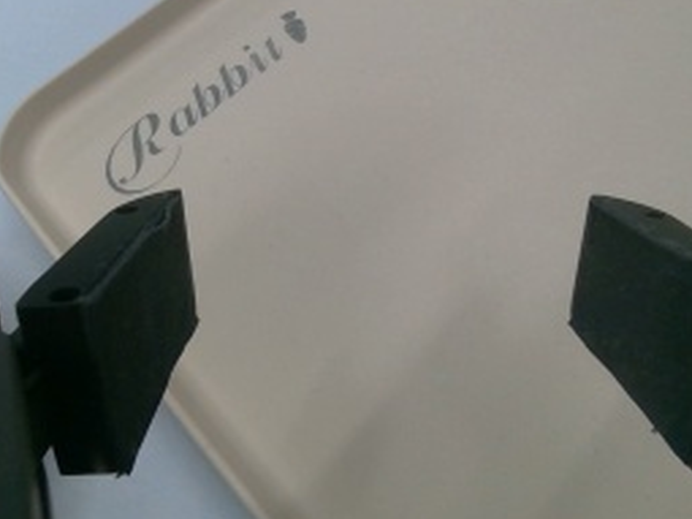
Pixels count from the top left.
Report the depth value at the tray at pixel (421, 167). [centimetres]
Around 19.3 centimetres
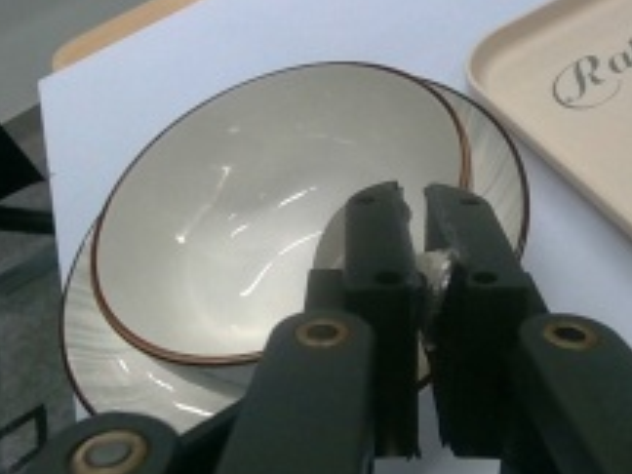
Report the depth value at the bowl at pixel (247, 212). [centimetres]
Around 23.7 centimetres
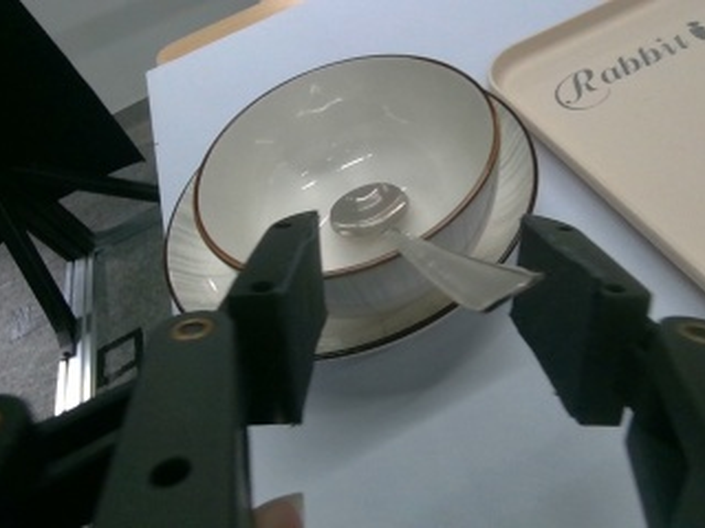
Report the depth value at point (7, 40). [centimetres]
Around 109.9 centimetres
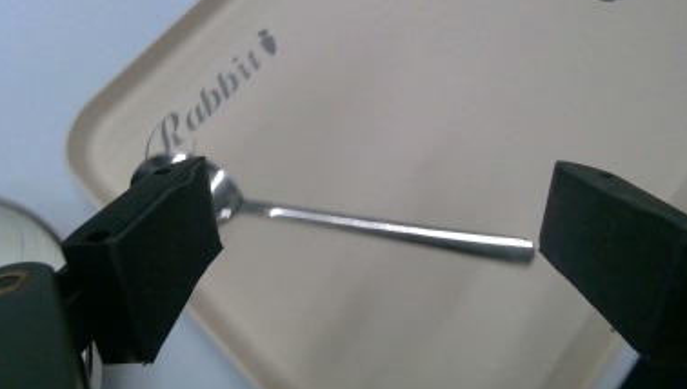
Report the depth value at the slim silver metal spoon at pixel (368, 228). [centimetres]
Around 18.0 centimetres
